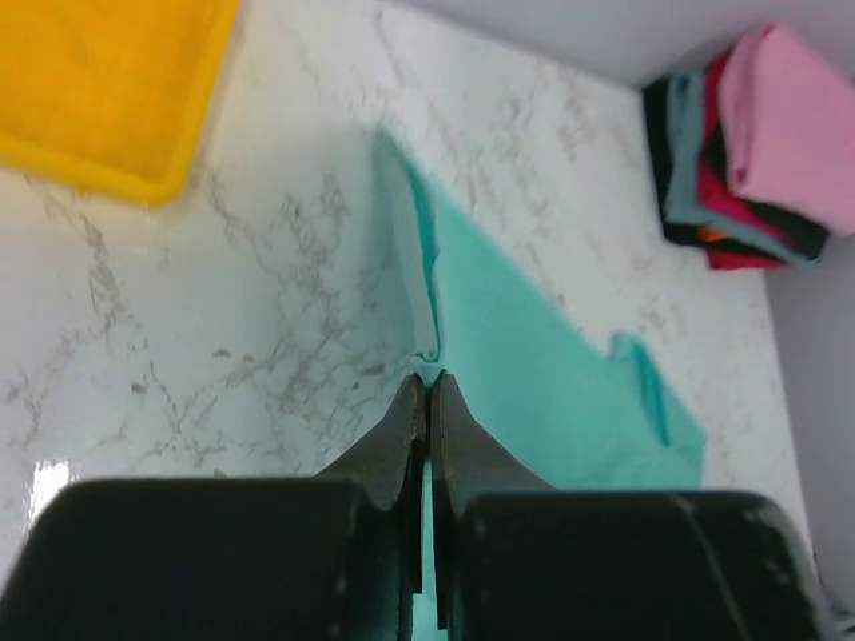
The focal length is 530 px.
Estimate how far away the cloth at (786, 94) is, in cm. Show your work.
Actual span ~ 20.5 cm
Edges: (786, 27), (786, 206)
Apparent span = 206 - 27 = 179 px
Depth = focal length * actual span / apparent span = 530 * 20.5 / 179 = 60.7 cm
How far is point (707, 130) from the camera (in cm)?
64.6
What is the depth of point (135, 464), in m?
0.366
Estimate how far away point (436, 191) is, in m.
0.535
